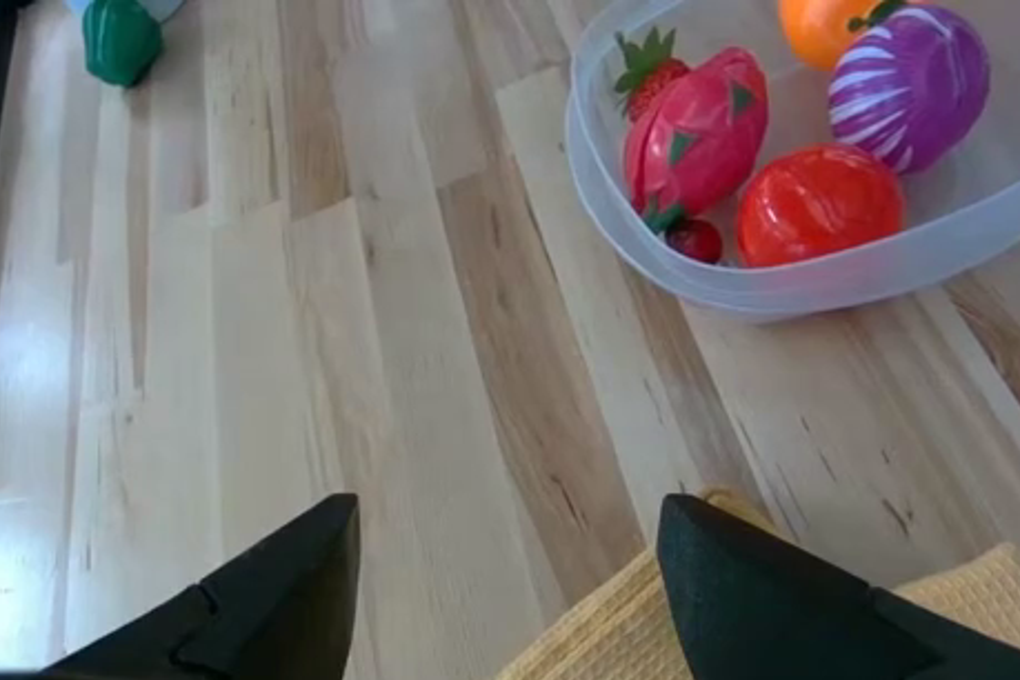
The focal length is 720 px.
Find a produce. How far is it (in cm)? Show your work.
Location: (910, 87)
Edge pixels: (860, 39), (959, 138)
Size in pixels = √((959 - 860)² + (138 - 39)²) = 140 px
True size ≈ 4.9 cm
Depth = focal length × true size / size in pixels = 720 × 4.9 / 140 = 25.2 cm
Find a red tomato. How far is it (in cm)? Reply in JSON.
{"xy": [821, 203], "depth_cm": 25.1}
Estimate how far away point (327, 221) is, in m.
0.39
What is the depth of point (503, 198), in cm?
35.8
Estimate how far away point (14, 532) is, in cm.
37.7
